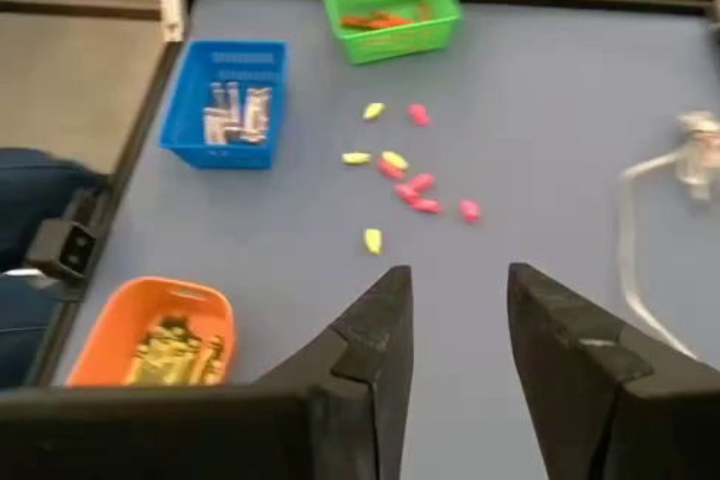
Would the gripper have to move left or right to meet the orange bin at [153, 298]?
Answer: Left, judging by the image.
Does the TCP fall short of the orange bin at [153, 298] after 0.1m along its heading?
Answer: Yes
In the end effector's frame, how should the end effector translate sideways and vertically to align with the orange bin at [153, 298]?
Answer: The gripper should go 0.238m to the left and 0.161m down.
